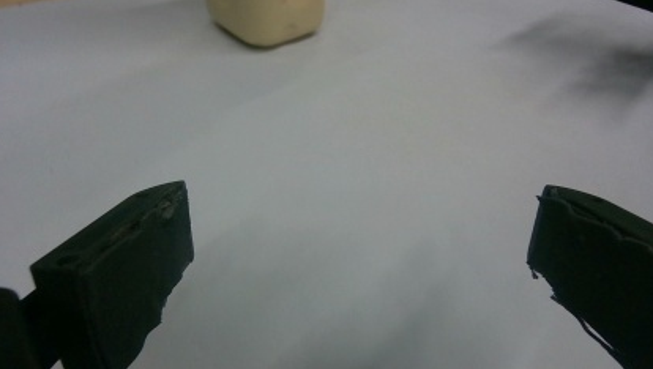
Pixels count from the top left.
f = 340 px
Q: distance between point column 224, row 210 and point column 398, row 183?
[a] 2.5 inches [b] 3.8 inches
-> [b] 3.8 inches
Is it the case that point column 478, row 82 is closer to the camera than point column 38, row 81?
[a] Yes [b] No
-> [b] No
How far away from the viewer does point column 166, row 243 sit?
[a] 0.5 inches [b] 1.6 inches [c] 0.9 inches [d] 3.1 inches
-> [d] 3.1 inches
the depth at point column 398, row 183?
[a] 1.7 inches [b] 0.8 inches [c] 7.7 inches [d] 3.6 inches
-> [c] 7.7 inches
What distance separates point column 473, row 84 from the camera?
[a] 11.0 inches [b] 5.1 inches
-> [a] 11.0 inches
